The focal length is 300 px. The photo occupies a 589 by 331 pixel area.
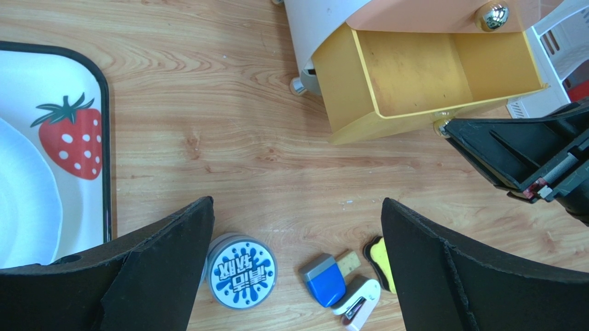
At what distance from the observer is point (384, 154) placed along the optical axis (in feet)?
1.42

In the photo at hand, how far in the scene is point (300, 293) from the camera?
359 millimetres

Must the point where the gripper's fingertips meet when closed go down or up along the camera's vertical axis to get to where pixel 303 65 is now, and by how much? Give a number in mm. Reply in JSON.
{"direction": "up", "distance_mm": 122}

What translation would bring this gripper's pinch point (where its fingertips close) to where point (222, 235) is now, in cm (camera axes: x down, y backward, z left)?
(5.5, -17.9, 8.3)

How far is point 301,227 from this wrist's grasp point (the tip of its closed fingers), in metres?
0.23

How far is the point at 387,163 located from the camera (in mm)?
432

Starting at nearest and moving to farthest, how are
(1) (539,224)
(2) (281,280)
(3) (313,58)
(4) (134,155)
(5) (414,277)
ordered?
1. (5) (414,277)
2. (3) (313,58)
3. (4) (134,155)
4. (2) (281,280)
5. (1) (539,224)

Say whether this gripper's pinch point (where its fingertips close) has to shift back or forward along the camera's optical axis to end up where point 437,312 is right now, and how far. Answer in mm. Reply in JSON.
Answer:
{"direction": "back", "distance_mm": 60}

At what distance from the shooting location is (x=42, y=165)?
0.25 meters

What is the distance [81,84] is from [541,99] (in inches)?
26.13

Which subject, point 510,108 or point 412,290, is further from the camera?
point 510,108

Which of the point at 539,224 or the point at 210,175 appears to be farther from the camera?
the point at 539,224

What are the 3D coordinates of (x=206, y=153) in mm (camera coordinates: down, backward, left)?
(-17, -340, 105)

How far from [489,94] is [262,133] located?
27.3 cm

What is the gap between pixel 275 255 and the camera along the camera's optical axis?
354mm

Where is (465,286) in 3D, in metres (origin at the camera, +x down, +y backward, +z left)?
(0.029, -0.074, -0.042)

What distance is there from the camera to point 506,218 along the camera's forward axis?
51.3cm

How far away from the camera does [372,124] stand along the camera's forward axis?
9.50 inches

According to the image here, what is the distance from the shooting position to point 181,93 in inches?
13.32

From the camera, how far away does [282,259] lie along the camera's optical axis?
35.6cm

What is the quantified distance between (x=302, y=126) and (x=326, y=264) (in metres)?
0.17

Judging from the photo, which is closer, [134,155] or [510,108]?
[134,155]

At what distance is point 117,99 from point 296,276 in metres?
0.28

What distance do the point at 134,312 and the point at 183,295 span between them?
34 mm

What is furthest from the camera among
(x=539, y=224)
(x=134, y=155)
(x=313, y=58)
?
(x=539, y=224)

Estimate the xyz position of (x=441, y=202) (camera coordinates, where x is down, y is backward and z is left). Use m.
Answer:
(0.053, -0.462, -0.222)

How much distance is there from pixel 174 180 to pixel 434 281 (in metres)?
0.29
